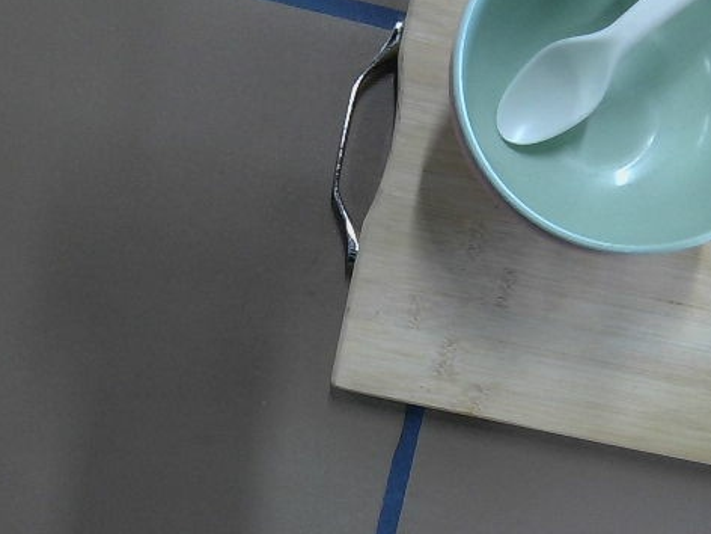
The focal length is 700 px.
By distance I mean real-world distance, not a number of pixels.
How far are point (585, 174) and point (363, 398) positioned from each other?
0.145 m

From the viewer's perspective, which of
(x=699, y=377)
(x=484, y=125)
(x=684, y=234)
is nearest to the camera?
(x=684, y=234)

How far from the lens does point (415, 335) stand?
1.061ft

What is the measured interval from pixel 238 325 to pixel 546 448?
0.525 ft

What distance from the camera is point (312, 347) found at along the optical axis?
33.4 cm

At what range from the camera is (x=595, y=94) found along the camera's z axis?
28.6 cm

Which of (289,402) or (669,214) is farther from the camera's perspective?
(289,402)

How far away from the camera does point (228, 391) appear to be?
0.335m

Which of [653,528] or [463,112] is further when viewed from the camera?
[653,528]

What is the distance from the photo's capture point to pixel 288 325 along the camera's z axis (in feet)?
1.099

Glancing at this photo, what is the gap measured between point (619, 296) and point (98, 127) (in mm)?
258

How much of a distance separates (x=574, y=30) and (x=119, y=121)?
0.211 meters

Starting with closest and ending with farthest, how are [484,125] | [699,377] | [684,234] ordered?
[684,234] < [484,125] < [699,377]

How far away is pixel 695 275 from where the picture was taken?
0.322 metres

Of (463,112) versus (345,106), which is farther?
(345,106)

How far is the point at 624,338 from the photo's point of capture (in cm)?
32.2

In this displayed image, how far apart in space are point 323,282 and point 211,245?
0.056m

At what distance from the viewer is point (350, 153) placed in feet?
1.106

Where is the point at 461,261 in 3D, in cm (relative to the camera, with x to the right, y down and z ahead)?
(5.0, -0.2, 32.3)

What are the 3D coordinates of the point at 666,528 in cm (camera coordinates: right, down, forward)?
(15.3, 12.8, 32.8)

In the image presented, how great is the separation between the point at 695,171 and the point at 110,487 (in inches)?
11.80

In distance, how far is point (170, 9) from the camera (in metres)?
0.340

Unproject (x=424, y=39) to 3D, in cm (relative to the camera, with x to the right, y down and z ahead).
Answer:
(3.2, -10.4, 32.4)
